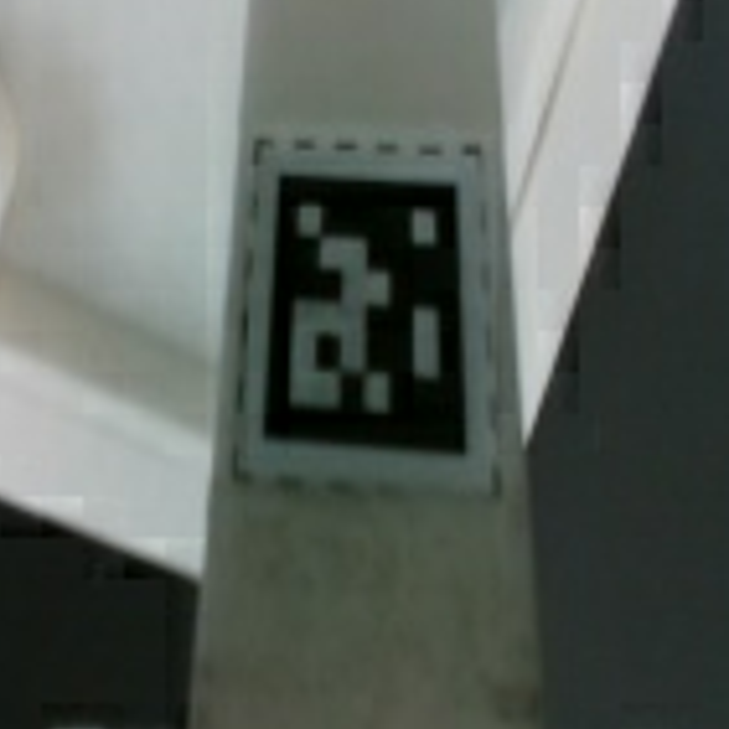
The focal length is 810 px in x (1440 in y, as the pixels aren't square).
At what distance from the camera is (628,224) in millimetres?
250

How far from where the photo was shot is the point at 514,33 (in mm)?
219

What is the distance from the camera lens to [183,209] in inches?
8.94

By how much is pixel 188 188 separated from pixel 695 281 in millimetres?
153

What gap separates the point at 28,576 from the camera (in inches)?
10.14

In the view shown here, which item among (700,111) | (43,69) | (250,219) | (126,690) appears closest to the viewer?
(250,219)

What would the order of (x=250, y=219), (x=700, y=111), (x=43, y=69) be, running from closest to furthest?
(x=250, y=219) → (x=43, y=69) → (x=700, y=111)

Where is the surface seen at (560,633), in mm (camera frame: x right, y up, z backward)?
(68, -53, -291)

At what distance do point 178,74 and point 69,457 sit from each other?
0.068 metres

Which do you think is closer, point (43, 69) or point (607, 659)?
point (43, 69)

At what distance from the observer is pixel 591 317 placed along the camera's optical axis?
0.844 ft

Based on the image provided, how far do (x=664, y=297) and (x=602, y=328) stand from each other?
1.9cm

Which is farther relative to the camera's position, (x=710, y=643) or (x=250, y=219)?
(x=710, y=643)

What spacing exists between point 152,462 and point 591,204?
127mm

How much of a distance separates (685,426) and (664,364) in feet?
0.053

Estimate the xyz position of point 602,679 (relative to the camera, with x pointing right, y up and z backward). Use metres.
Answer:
(0.084, -0.063, -0.300)

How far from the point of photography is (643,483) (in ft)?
0.908

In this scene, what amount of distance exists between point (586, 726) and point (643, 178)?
0.392ft

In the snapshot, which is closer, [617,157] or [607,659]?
[617,157]

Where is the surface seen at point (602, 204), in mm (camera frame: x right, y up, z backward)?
(62, 24, -219)

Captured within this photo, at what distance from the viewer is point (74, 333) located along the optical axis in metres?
0.230

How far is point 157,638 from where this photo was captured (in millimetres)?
270

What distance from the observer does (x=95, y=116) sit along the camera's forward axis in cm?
21.7
